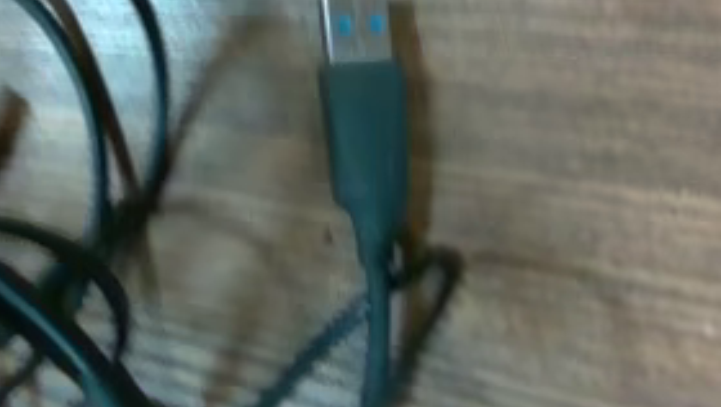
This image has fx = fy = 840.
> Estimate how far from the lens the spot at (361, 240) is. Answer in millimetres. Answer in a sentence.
From where the picture was taken, the spot at (361, 240) is about 154 millimetres away.
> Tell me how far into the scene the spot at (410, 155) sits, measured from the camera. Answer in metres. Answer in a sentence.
Along the camera's viewing axis, the spot at (410, 155) is 0.156 metres out.
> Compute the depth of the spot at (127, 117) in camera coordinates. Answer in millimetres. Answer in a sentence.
The depth of the spot at (127, 117) is 180 millimetres.
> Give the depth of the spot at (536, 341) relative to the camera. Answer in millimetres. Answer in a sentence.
The spot at (536, 341) sits 150 millimetres from the camera.
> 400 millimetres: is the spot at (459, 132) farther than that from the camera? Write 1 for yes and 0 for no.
0
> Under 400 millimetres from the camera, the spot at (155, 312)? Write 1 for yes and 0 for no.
1
